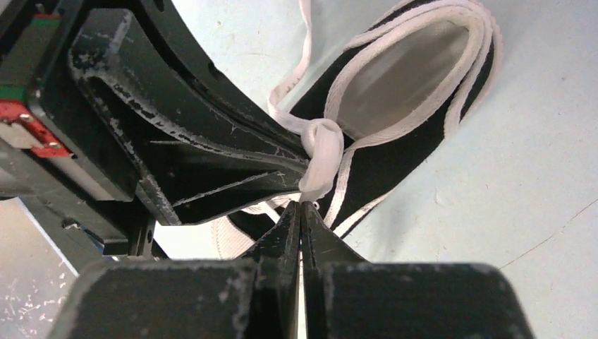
[request] Nearer to camera: pixel (537, 235), or pixel (455, 27)?
[reply] pixel (455, 27)
[request] Compute the norm of the vector from pixel (142, 226) to pixel (46, 25). Answer in inches.
[reply] 3.4
[request] From where the camera stands, is pixel (15, 173) or pixel (422, 219) closer?
[reply] pixel (15, 173)
[request] Out of pixel (142, 226) and pixel (582, 113), which is closer in?
[reply] pixel (142, 226)
[request] Find the distance between pixel (46, 25) and the camera. Answer in inches.
[reply] 2.8
[request] How far do you reckon pixel (15, 173) is from pixel (455, 27)? Answer in inches.
[reply] 6.1
[request] What's the as-the-crow-flies distance from pixel (582, 113) to pixel (537, 235)? Answer in inches.
[reply] 3.2
